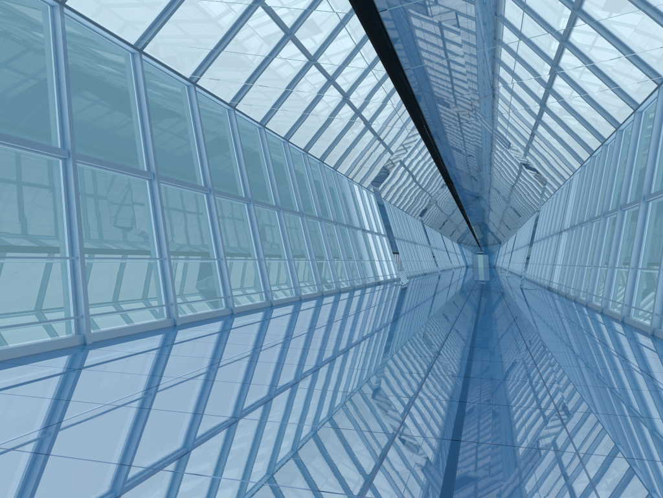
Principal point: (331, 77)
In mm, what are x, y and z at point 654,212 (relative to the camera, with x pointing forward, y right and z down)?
(21672, 12760, 5307)

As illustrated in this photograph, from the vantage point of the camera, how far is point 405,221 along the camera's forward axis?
40.7m

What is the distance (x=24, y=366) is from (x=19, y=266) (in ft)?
149

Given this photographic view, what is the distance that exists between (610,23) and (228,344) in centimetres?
642

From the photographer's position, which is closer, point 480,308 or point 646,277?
point 480,308

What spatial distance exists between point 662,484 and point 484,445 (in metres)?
0.89

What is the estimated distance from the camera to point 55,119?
46918 mm

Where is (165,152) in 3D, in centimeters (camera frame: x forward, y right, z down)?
(4033, -1222, 549)

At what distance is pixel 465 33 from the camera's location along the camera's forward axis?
6.93m

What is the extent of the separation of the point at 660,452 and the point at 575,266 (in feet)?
52.7

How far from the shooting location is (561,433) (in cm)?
338

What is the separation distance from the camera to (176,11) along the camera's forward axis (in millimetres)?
7289

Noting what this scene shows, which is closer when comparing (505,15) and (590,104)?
(505,15)

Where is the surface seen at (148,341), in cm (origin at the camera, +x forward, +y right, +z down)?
(661, -221, 317)

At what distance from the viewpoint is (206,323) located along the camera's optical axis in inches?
335

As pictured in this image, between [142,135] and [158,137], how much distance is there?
33896 millimetres

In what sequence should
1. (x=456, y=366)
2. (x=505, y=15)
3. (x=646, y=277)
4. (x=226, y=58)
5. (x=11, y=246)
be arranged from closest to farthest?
(x=456, y=366)
(x=505, y=15)
(x=226, y=58)
(x=646, y=277)
(x=11, y=246)

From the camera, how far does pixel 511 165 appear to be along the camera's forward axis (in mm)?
17495

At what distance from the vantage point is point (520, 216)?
41265 mm

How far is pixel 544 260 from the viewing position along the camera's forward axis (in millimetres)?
21915

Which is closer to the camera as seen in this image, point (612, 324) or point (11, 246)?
point (612, 324)

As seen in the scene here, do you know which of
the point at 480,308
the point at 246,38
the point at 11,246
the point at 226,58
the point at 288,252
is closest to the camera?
the point at 246,38

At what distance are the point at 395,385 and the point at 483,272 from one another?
184ft
